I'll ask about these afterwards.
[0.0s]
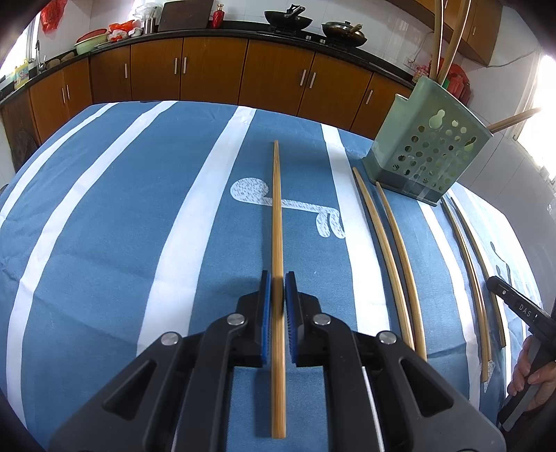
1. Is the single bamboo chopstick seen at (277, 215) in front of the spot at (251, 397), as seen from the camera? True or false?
false
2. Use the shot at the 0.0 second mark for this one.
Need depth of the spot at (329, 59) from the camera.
About 0.933 m.
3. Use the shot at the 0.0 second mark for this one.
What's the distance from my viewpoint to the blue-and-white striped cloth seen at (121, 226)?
0.130 m, roughly.
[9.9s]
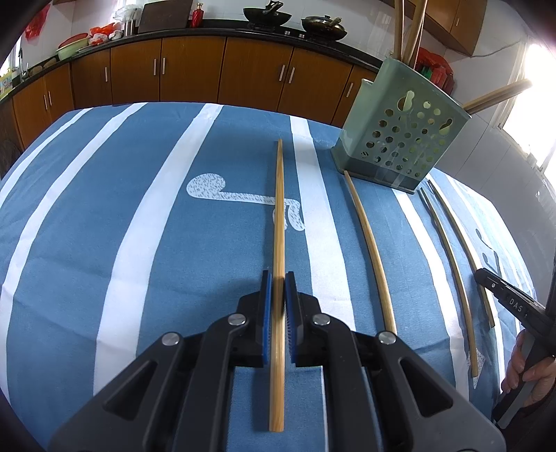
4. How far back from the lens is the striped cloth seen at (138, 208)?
Depth: 0.142 m.
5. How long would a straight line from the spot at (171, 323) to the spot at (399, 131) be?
It comes to 0.262 m.
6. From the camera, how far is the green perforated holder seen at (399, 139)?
Depth: 0.195 m.
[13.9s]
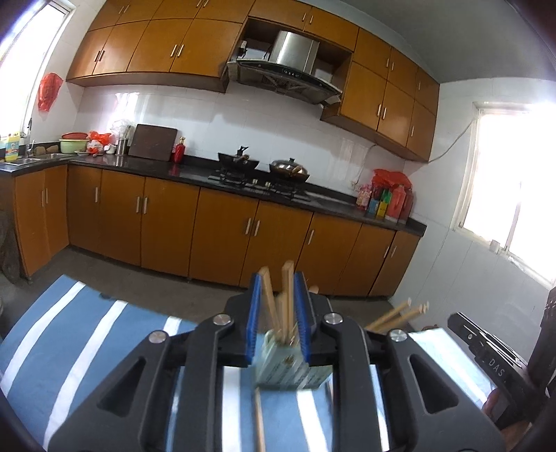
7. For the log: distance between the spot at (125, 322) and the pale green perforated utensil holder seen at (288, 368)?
Roughly 0.329 m in a straight line.
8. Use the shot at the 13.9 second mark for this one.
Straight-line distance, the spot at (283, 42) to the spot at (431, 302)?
Estimated: 2.500 m.
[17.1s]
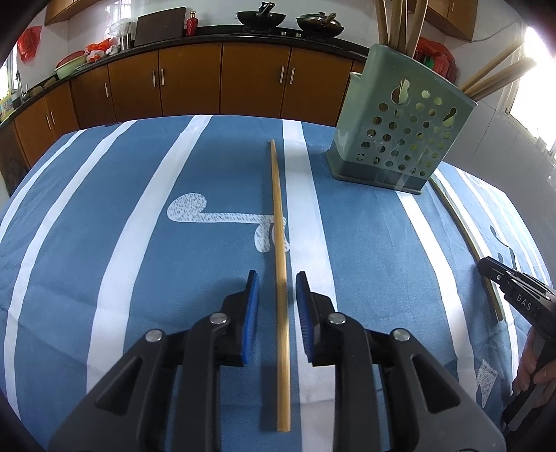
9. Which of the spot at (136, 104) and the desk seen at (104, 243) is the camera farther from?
My answer is the spot at (136, 104).
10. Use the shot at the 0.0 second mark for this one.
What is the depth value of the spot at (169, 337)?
0.061 m from the camera.
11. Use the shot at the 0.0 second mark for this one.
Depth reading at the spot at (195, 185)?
About 0.172 m from the camera.
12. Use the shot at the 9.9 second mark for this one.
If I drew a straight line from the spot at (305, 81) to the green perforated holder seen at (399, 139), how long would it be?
Estimated: 1.176 m.
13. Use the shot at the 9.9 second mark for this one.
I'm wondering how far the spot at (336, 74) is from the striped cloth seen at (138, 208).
~1.368 m
